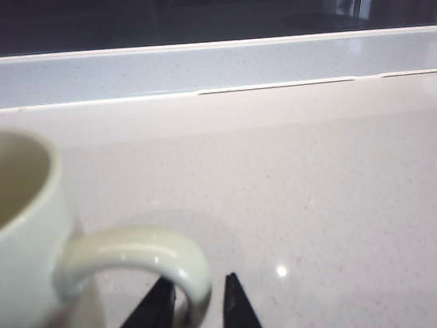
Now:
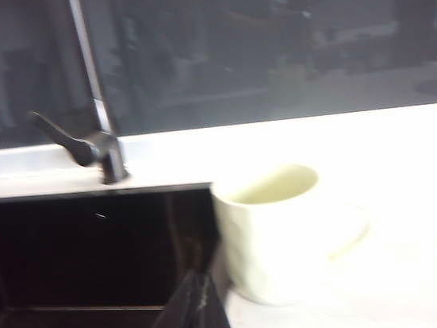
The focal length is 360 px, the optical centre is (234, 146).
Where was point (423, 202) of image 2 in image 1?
[299, 179]
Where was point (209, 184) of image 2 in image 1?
out of view
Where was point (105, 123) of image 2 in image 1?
out of view
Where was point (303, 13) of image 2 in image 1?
out of view
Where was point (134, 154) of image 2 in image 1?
out of view
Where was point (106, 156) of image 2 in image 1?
out of view
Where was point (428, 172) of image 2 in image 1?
[304, 129]
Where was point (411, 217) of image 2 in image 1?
[281, 210]
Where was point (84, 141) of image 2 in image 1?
out of view
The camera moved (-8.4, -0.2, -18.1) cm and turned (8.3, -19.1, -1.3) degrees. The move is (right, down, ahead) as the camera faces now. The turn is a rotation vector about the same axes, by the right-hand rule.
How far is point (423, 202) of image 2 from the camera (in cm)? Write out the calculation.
In image 1: (299, 179)
Lens distortion: small
Corrected for the turn = (299, 179) rotated by (-8.3, 19.1, 1.3) degrees = (439, 244)
Parallax in y = 244 - 202 = 42 px
Pixels from centre = 244 - 146 = 98 px
Depth = (focal length · move down - pixels from centre · move ahead) / parallax = (360 · (-0.2) - 98 · (-18.1)) / 42 = (-72 - (-1773.8)) / 42 = 1701.8 / 42 = 40.5 cm
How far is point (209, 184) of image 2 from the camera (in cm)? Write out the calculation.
In image 1: out of view, so can't triangulate
Depth ≈ 52.1 cm
